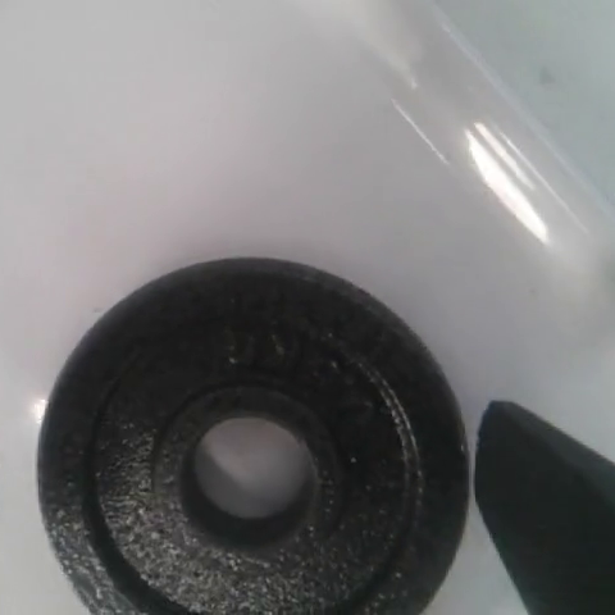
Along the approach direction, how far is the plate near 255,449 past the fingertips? 0.023 metres
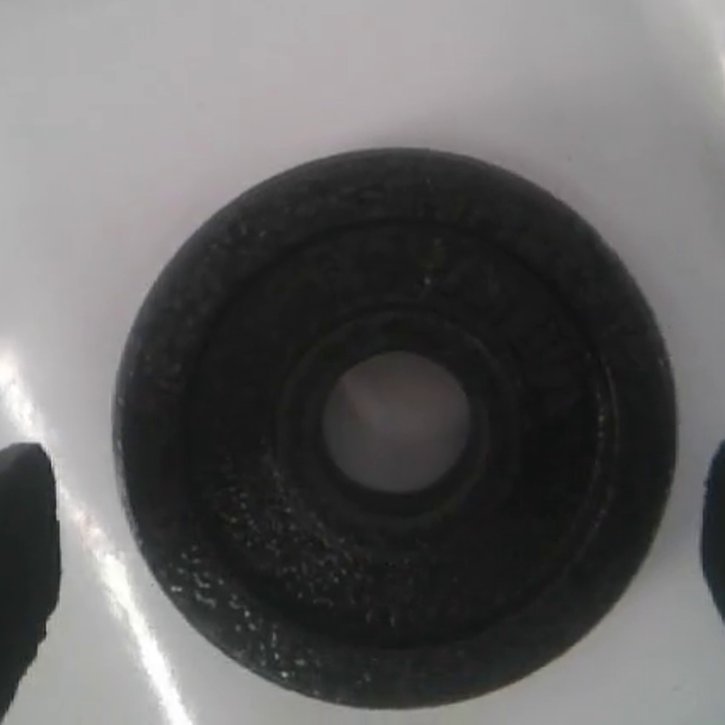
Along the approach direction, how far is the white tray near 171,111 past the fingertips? 0.061 metres
